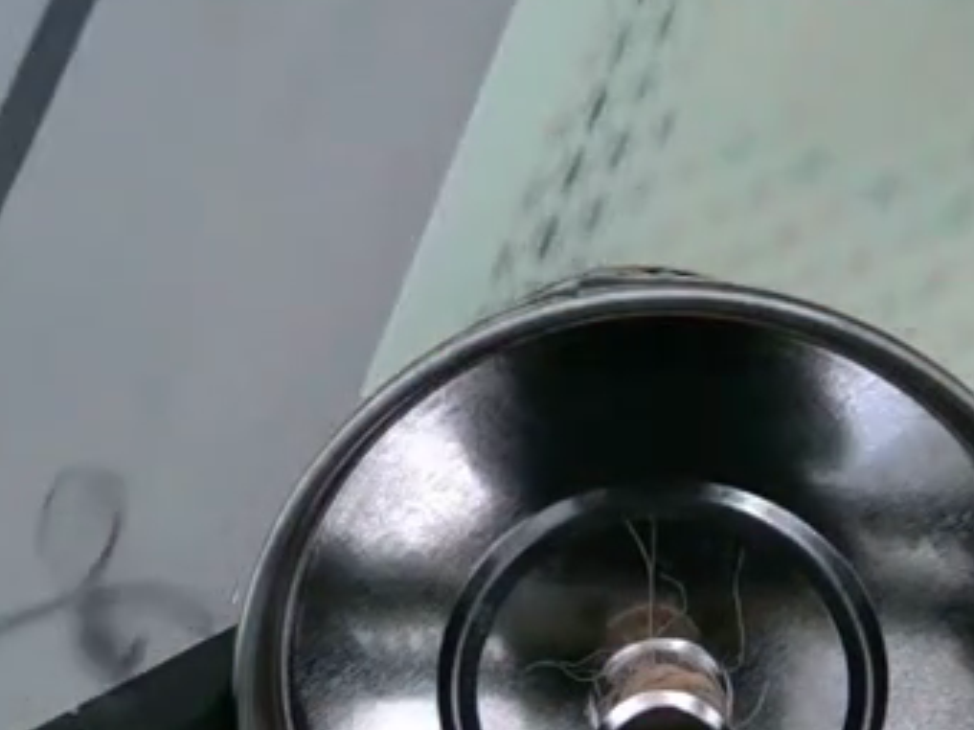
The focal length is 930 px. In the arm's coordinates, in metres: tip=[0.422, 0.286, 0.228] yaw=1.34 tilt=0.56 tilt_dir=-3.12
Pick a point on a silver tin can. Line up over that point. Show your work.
Silver tin can: pixel (673, 636)
Going straight down, the gripper lands at: (653, 647)
Gap right in the picture ≈ 0.004 m
Gap up in the picture ≈ 0.000 m
Picture right, in the arm's axes = (cos(yaw), sin(yaw)) = (cos(1.34), sin(1.34)) = (0.229, 0.973)
Picture up, in the arm's axes = (-sin(yaw), cos(yaw)) = (-0.973, 0.229)
Move = gap right × picture right + gap up × picture up = 0.004 × (0.229, 0.973) + 0.000 × (-0.973, 0.229) = (0.001, 0.004) m
Goal = tip + move = (0.422, 0.286) + (0.001, 0.004) = (0.423, 0.290) m
Length of the move = √(0.001² + 0.004²) = 0.004 m
Already lined up (within 0.02 m)? 0.004 < 0.02, so yes
